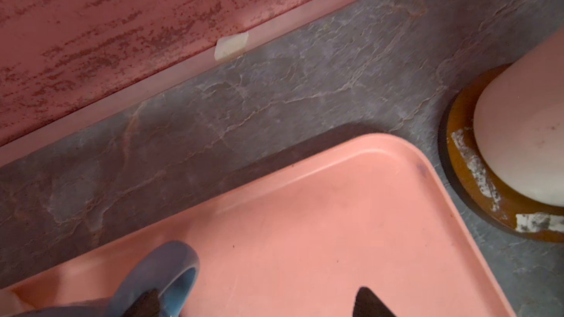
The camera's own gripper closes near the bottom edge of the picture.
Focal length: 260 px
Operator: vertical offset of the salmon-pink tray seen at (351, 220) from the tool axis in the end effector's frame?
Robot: Down by 2.9 centimetres.
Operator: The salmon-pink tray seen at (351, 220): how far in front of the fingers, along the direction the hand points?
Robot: 7.7 centimetres.
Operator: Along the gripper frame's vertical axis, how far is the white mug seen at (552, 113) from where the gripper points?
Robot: Up by 5.2 centimetres.
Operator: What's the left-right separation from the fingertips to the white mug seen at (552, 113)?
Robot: Right by 12.8 centimetres.
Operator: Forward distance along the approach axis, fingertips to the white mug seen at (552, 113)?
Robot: 4.5 centimetres.
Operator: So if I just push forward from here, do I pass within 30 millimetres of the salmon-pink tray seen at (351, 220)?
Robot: No.
